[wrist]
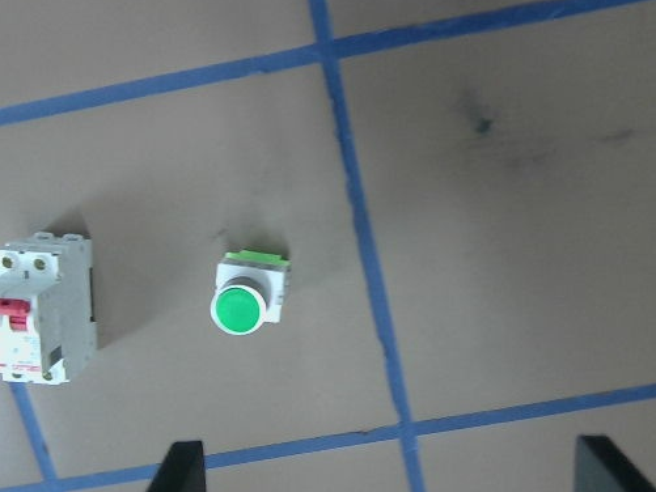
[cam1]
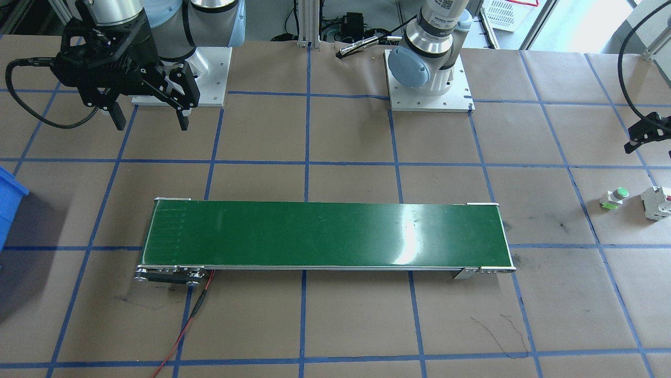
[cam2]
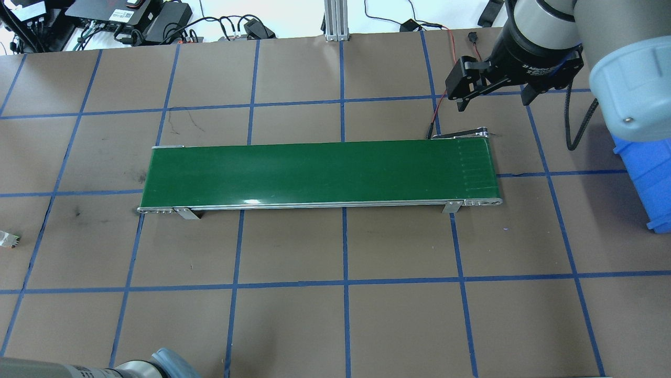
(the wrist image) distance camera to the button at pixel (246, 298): 307 mm.
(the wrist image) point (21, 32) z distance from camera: 341 mm.
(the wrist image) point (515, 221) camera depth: 352 mm.
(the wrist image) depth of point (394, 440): 389 mm.
